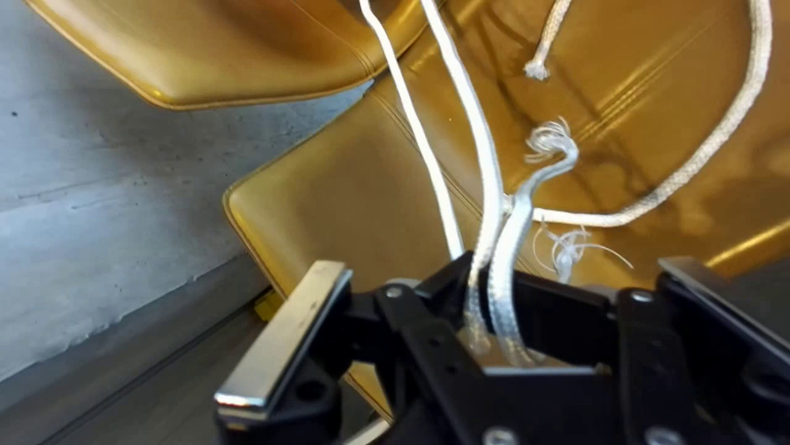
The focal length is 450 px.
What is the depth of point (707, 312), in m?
0.11
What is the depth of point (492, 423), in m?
0.07
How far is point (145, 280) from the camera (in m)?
0.56
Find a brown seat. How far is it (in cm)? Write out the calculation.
Pixel: (204, 53)
Endpoints: (88, 54), (382, 54)
Span in the image = 382 - 88 = 294 px
Real span ≈ 29.0 cm
Distance = focal length · real span / span in the image = 450 · 29.0 / 294 = 44.4 cm
